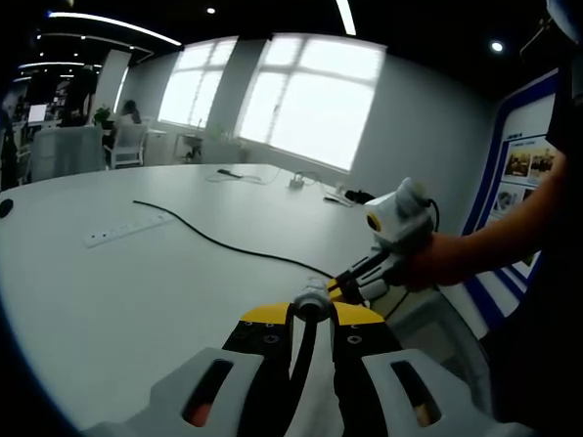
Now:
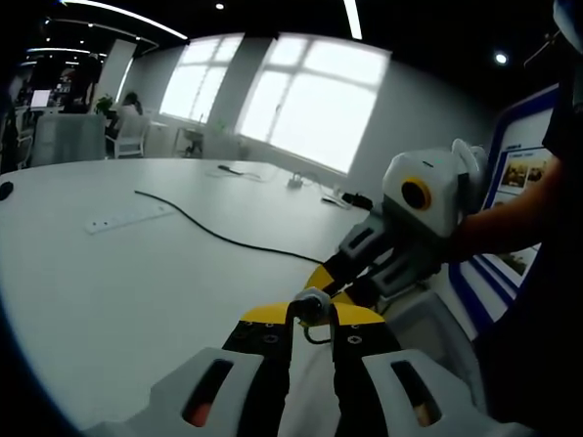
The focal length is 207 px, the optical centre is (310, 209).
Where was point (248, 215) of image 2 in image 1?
[249, 219]
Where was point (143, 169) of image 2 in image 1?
[141, 178]
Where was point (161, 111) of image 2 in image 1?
[160, 119]
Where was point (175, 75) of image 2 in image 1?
[171, 82]
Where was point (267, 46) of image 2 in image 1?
[262, 47]
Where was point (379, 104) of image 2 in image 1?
[377, 99]
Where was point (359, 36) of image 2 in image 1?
[353, 32]
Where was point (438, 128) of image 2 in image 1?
[438, 121]
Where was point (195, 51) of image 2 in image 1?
[189, 56]
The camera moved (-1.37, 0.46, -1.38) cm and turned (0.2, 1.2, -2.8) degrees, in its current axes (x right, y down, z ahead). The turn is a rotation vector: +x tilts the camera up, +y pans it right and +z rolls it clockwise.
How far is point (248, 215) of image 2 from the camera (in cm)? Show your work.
Same point in image 1: (249, 219)
Lens distortion: small
Corrected for the turn = (249, 219) rotated by (-0.2, -1.2, 2.8) degrees = (244, 217)
Shift in x = 244 - 248 = -4 px, too small to triangulate
Estimated depth ≈ 72.1 cm
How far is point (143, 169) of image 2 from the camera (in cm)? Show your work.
Same point in image 1: (141, 178)
Lens distortion: too large to triangulate
Estimated depth ≈ 70.1 cm
